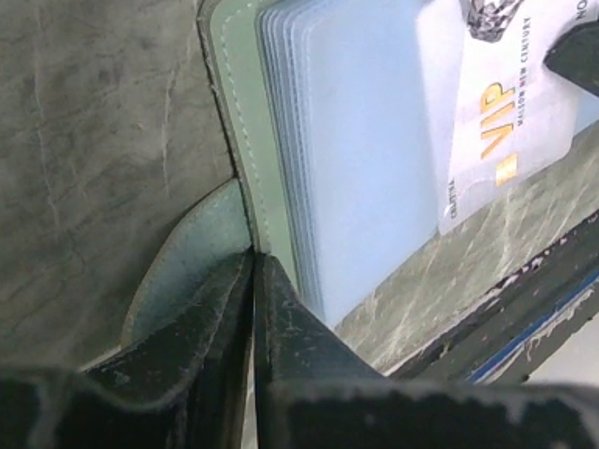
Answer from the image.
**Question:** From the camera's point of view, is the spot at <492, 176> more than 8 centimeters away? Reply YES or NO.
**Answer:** YES

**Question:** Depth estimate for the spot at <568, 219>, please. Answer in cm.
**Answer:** About 30 centimeters.

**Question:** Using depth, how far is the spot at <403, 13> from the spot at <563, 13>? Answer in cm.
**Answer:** My estimate is 5 centimeters.

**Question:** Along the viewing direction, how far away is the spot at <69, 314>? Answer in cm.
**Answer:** Roughly 12 centimeters from the viewpoint.

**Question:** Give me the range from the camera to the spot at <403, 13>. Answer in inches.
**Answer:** 5 inches.

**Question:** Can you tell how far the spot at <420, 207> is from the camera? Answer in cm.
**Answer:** I'd estimate 17 centimeters.

